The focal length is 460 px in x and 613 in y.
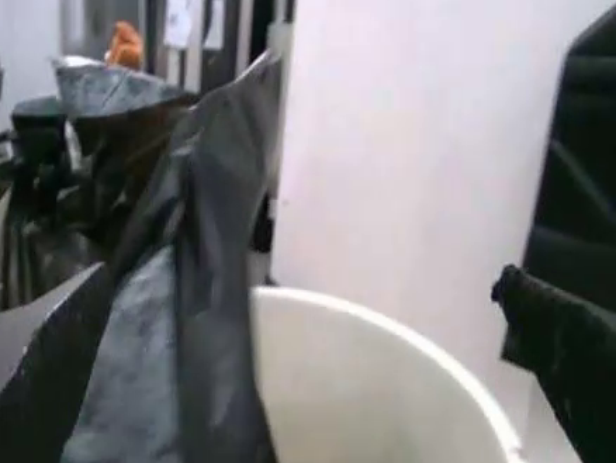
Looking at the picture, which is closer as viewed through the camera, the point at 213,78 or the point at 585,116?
the point at 585,116

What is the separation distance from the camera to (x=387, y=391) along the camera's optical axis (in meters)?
0.387

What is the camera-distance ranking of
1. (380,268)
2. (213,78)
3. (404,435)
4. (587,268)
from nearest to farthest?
(404,435)
(587,268)
(380,268)
(213,78)

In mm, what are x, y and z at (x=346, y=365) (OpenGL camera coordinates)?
(33, -88, -401)

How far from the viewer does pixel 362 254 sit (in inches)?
33.56

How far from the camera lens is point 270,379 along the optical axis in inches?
15.83

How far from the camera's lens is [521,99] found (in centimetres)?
58.4

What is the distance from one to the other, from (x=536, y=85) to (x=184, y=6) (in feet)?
3.242

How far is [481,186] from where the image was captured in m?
0.630

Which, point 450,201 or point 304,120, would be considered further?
point 304,120

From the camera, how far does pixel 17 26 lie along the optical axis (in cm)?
145.7

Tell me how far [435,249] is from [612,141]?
0.271 m

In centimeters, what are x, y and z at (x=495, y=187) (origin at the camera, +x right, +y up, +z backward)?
(23.7, 4.0, -61.1)

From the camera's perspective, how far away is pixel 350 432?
396 millimetres

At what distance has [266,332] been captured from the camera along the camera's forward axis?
39.9 cm

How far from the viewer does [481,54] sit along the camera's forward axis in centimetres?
63.5

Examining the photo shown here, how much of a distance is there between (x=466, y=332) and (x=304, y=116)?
512 millimetres

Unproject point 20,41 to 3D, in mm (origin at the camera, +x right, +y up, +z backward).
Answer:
(-982, 489, -1469)

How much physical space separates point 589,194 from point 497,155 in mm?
150

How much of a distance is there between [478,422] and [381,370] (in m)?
0.089

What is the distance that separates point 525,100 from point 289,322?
0.372m

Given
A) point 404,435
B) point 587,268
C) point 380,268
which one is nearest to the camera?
point 404,435

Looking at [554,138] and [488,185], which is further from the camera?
[488,185]
